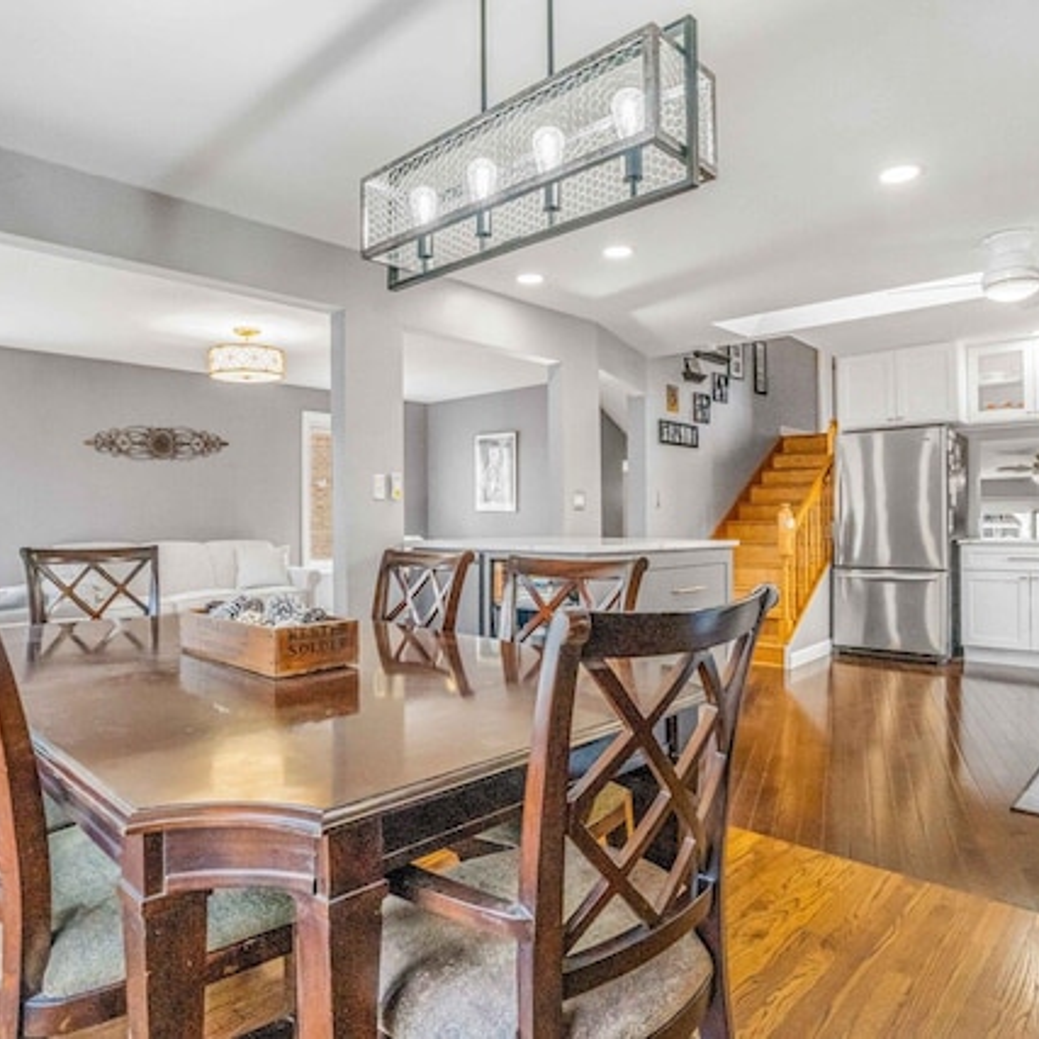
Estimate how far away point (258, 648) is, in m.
1.671
